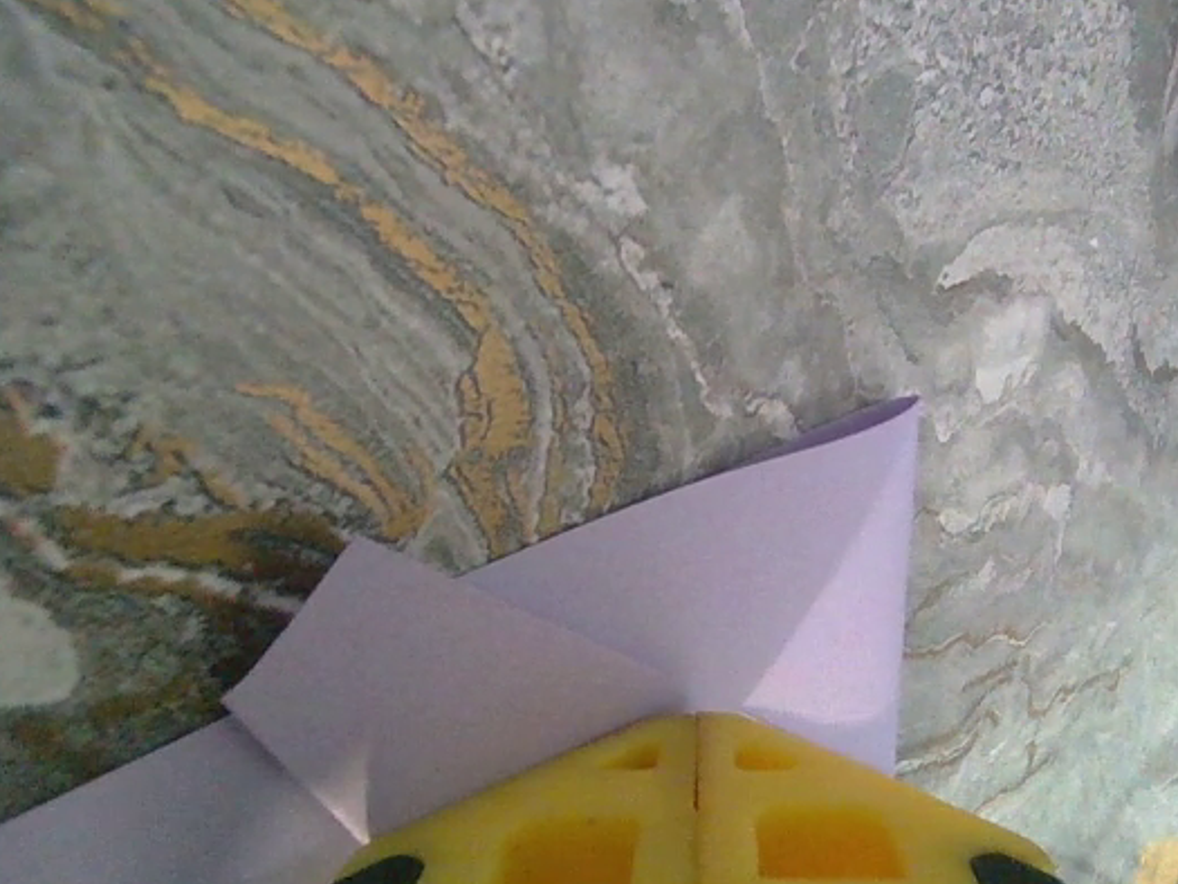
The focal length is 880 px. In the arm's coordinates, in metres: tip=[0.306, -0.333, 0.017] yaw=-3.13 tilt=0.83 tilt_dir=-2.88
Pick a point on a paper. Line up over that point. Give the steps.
Paper: pixel (748, 588)
Where the gripper would land: (673, 755)
Offset right in the picture ≈ 0.008 m
Offset up in the picture ≈ 0.018 m
Picture right, in the arm's axes = (cos(yaw), sin(yaw)) = (cos(-3.13), sin(-3.13)) = (-1.000, -0.012)
Picture up, in the arm's axes = (-sin(yaw), cos(yaw)) = (0.012, -1.000)
Move = offset right * picture right + offset up * picture up = 0.008 * (-1.000, -0.012) + 0.018 * (0.012, -1.000) = (-0.008, -0.018) m
New position = tip + move = (0.306, -0.333) + (-0.008, -0.018) = (0.298, -0.351) m
Length of the move = sqrt((-0.008)^2 + (-0.018)^2) = 0.01970 m
Lined up before moving (within 0.02 m)? 0.01970 < 0.02, so yes
